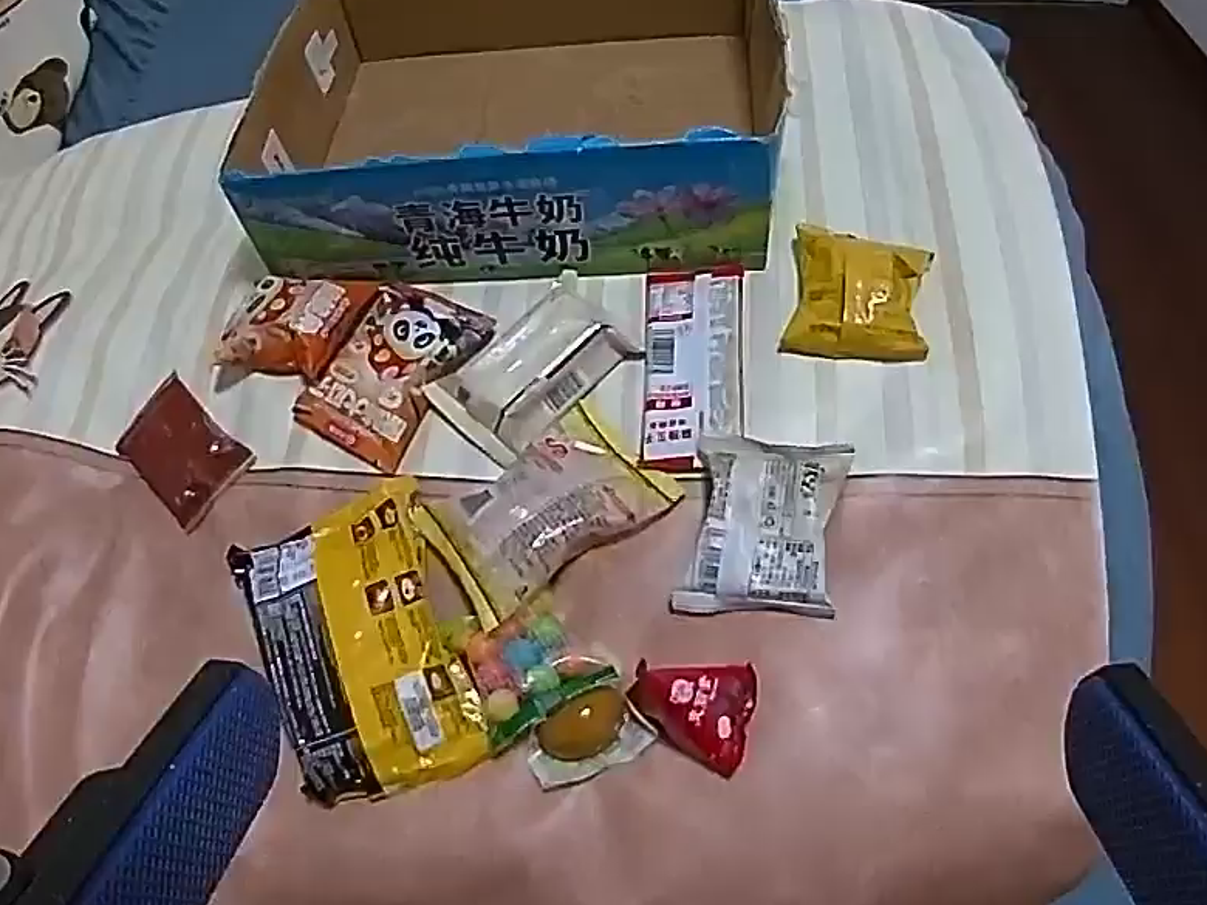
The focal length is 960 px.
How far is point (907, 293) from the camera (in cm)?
53.5
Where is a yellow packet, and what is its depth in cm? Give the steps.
Location: (853, 294)
Edges: (797, 289), (915, 305)
Apparent span = sqrt((915 - 797)^2 + (305 - 289)^2) = 119 px
Actual span ≈ 6.8 cm
Depth = focal length * actual span / apparent span = 960 * 6.8 / 119 = 54.9 cm
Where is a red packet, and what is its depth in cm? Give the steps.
Location: (698, 717)
Edges: (644, 719), (752, 721)
Apparent span = sqrt((752 - 644)^2 + (721 - 719)^2) = 108 px
Actual span ≈ 5.0 cm
Depth = focal length * actual span / apparent span = 960 * 5.0 / 108 = 44.4 cm
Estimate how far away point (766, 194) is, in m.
0.515
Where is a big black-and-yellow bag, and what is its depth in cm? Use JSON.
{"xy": [359, 639], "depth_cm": 44.7}
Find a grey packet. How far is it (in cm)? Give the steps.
Location: (765, 531)
Edges: (751, 610), (771, 442)
Apparent span = sqrt((771 - 751)^2 + (610 - 442)^2) = 169 px
Actual span ≈ 8.4 cm
Depth = focal length * actual span / apparent span = 960 * 8.4 / 169 = 47.7 cm
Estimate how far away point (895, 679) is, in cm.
44.5
